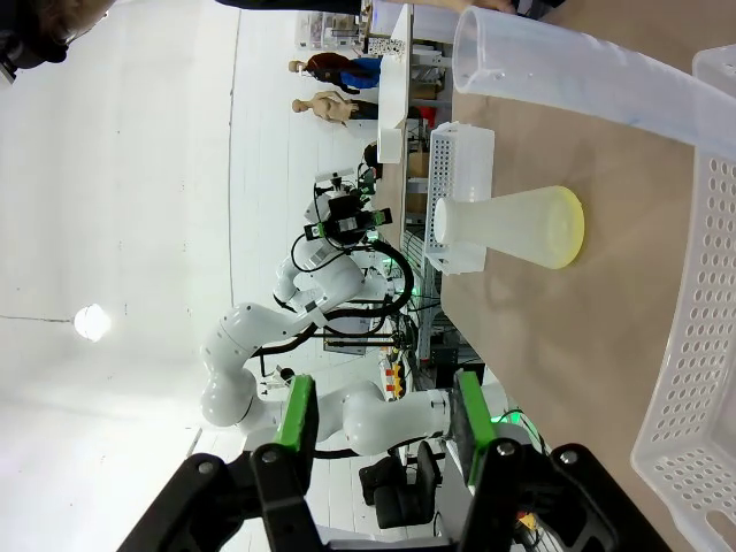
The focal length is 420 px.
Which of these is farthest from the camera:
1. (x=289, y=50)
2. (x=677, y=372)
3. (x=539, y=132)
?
(x=289, y=50)

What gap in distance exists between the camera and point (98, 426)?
9.164 ft

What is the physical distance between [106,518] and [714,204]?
10.017 feet

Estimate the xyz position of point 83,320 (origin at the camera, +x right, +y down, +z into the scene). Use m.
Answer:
(-3.141, 0.428, 3.787)

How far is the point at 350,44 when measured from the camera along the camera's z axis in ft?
12.402

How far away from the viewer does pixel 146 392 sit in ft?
11.239

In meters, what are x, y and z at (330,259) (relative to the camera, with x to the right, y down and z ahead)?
(-0.083, -0.045, 0.860)

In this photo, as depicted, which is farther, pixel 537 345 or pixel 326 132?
pixel 326 132

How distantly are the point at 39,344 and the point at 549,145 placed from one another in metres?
5.073

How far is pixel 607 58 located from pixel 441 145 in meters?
0.796

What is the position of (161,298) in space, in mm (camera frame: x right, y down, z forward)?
(-2207, 182, 4021)

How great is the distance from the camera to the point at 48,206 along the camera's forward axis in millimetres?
3420

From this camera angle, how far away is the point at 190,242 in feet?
12.972

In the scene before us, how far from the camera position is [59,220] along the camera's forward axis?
3.502 metres

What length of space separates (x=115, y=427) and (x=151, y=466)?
60.6 cm

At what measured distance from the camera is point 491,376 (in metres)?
1.031

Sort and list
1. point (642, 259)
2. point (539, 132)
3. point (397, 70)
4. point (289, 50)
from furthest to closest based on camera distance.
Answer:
1. point (289, 50)
2. point (397, 70)
3. point (539, 132)
4. point (642, 259)

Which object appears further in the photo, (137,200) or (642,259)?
(137,200)

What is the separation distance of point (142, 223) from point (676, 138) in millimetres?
4433

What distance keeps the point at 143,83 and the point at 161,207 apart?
1.311 m

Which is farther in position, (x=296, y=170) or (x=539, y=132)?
(x=296, y=170)

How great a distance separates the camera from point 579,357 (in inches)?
17.84

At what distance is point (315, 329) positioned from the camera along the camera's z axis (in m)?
0.918
